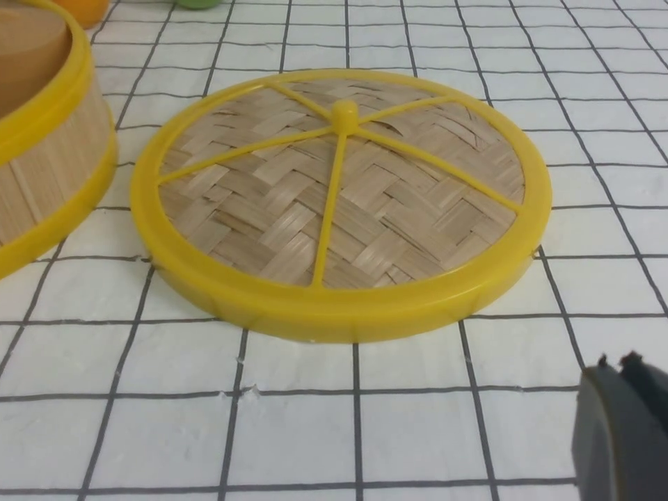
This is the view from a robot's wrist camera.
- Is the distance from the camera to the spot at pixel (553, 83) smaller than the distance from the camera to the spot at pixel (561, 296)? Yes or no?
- no
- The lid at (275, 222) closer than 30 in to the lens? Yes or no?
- yes
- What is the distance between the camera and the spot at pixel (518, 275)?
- 11.6 in
